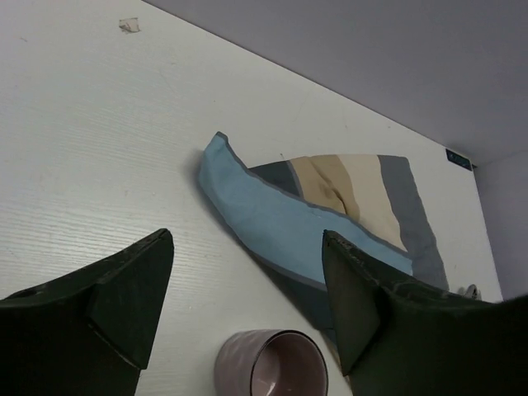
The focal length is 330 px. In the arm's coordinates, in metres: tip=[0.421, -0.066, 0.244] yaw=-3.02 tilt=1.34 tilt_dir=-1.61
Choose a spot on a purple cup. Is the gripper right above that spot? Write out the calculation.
Purple cup: pixel (252, 373)
Where the gripper would land: (131, 292)
Error right in the image ≈ 0.094 m
Error up in the image ≈ -0.072 m
Image right, in the arm's axes = (cos(yaw), sin(yaw)) = (cos(-3.02), sin(-3.02)) = (-0.993, -0.121)
Image up, in the arm's axes = (-sin(yaw), cos(yaw)) = (0.121, -0.993)
Move = error right × image right + error up × image up = 0.094 × (-0.993, -0.121) + (-0.072) × (0.121, -0.993) = (-0.102, 0.060) m
Goal = tip + move = (0.421, -0.066) + (-0.102, 0.060) = (0.319, -0.006) m
Length of the move = √((-0.102)² + 0.060²) = 0.118 m
Lined up (within 0.02 m)? 0.118 ≥ 0.02, so no
